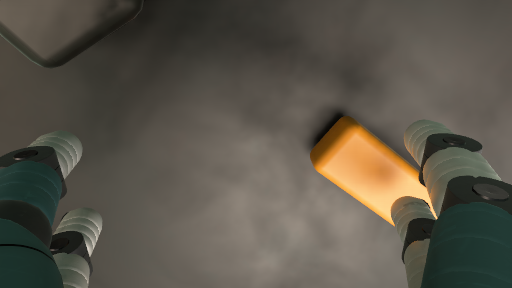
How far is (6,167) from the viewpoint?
0.305 ft

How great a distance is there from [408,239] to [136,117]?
139 mm

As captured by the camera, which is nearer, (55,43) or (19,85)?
(55,43)

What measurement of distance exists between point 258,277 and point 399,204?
11.4cm

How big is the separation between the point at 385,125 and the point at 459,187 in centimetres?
9.7

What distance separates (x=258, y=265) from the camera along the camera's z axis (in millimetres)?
205

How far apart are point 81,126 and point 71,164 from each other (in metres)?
0.057

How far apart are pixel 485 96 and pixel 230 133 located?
0.450ft

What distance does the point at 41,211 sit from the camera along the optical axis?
79mm

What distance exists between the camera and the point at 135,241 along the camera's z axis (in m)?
0.194

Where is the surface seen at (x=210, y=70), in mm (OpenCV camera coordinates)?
(-23, -37, 155)

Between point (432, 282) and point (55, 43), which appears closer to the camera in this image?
point (432, 282)

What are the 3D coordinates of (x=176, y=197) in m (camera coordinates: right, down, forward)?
(-0.047, 0.032, 0.183)

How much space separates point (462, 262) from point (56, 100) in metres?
0.178

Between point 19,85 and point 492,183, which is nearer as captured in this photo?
point 492,183

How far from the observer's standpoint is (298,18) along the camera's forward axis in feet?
0.481

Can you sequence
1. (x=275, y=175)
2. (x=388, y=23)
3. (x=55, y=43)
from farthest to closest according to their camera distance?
1. (x=275, y=175)
2. (x=388, y=23)
3. (x=55, y=43)

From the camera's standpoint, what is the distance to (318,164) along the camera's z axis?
0.514ft

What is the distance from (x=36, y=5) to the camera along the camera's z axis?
10.1cm

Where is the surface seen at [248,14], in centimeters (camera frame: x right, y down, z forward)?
(-0.4, -6.1, 14.5)

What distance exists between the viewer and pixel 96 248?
19.6 cm

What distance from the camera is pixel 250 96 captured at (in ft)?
0.527

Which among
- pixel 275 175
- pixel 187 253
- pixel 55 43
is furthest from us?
pixel 187 253
